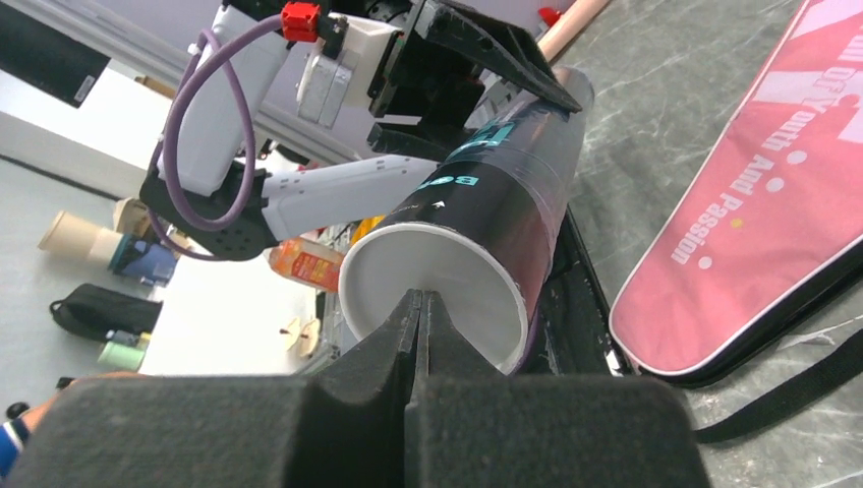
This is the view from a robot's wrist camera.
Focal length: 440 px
Q1. What is the separation between the fingertips and the black strap at <837, 368>? Tell me briefly.
A1. Something like 29.9 centimeters.

